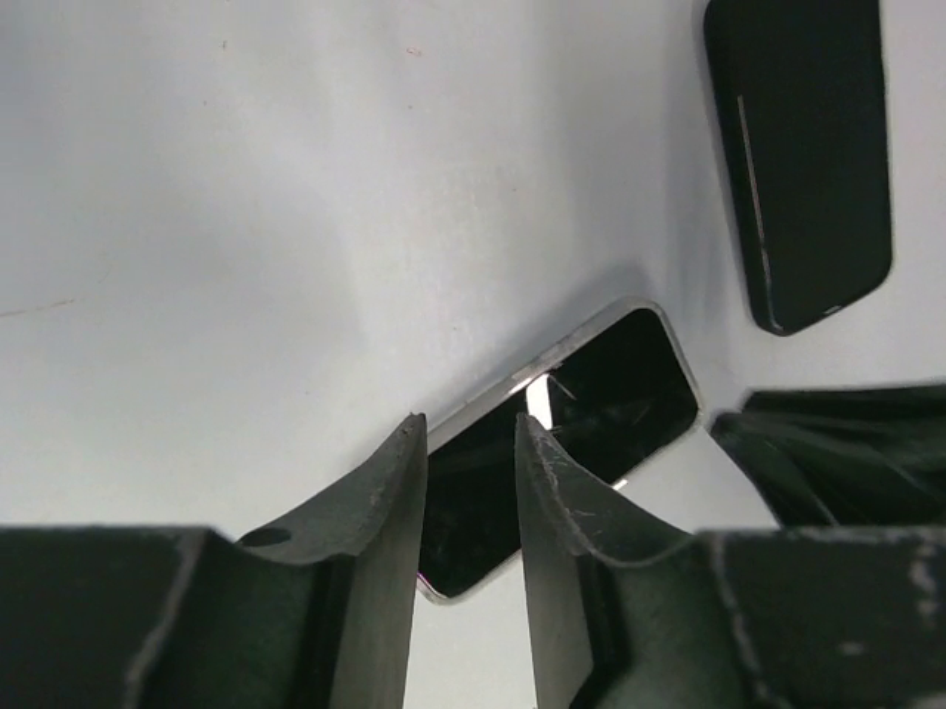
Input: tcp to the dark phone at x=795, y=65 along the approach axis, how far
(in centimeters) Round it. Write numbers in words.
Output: Fifteen centimetres.
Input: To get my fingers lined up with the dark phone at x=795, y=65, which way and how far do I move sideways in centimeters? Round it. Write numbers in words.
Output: Right: thirteen centimetres.
